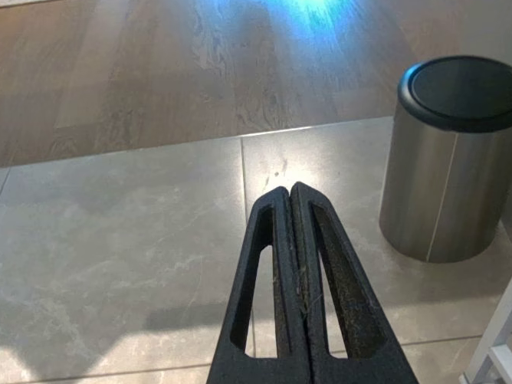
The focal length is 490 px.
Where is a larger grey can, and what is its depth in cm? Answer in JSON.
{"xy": [459, 158], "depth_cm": 73.9}
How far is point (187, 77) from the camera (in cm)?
139.5
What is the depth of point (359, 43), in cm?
141.0
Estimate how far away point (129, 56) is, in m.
1.507
